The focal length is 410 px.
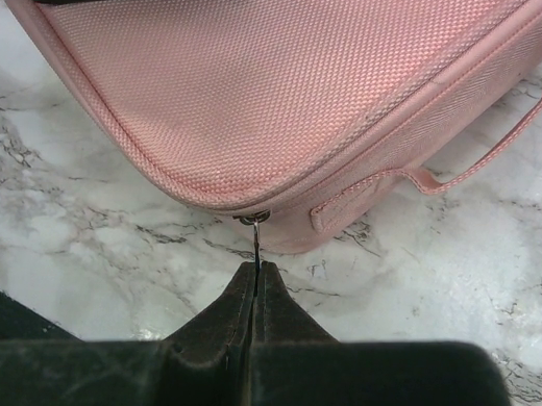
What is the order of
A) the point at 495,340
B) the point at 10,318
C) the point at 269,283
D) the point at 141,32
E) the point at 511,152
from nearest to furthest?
the point at 269,283, the point at 141,32, the point at 495,340, the point at 511,152, the point at 10,318

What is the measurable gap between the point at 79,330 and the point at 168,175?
136 millimetres

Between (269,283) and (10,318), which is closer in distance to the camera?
(269,283)

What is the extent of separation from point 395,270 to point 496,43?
0.111 metres

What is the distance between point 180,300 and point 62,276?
0.072m

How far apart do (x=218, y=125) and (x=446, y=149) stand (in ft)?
0.439

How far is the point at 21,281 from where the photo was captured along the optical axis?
229 mm

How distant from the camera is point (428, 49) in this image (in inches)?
4.58

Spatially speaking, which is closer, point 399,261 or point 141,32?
point 141,32

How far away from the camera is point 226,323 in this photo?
0.089m

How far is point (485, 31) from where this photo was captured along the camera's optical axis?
4.55 inches

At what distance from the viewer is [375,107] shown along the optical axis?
0.116m

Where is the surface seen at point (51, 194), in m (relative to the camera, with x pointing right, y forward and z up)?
(-0.129, 0.242, 0.005)

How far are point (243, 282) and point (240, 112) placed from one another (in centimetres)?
5.1

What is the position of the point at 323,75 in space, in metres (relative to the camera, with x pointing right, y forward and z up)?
(0.016, 0.122, 0.038)

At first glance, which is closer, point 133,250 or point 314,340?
point 314,340

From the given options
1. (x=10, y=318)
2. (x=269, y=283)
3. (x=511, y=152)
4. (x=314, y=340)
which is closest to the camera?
(x=314, y=340)

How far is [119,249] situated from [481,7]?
0.644 feet

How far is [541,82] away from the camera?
209mm

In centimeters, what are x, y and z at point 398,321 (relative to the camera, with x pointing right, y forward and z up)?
(6.0, 18.9, -5.6)

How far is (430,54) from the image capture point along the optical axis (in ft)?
0.380

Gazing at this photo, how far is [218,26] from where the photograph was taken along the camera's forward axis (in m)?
0.137

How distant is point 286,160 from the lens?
11.7 cm
